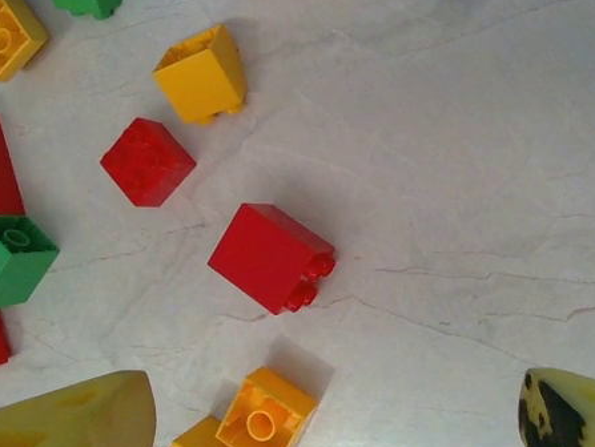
What distance separates the spot at pixel (x=521, y=221) from the camera? No need to be exact. 0.21 meters
What distance separates the spot at pixel (x=189, y=27) from the camera? No need to be exact. 0.27 meters
What distance separates the spot at pixel (x=63, y=435) from the camera? No need to be exact. 0.07 meters
What distance separates the spot at pixel (x=521, y=19) from the camera? No need to be exact. 0.21 meters
What distance separates the spot at pixel (x=586, y=346) from the camera? No need to be exact. 0.21 meters
What distance separates the spot at pixel (x=228, y=80) from the camera? No need to be exact. 0.24 meters
In this picture, how far from the camera is the spot at pixel (x=12, y=71)? No need to be exact. 0.28 meters
I'd like to know the distance between the spot at pixel (x=521, y=19) and the spot at pixel (x=63, y=435). No need to be exact. 0.22 meters
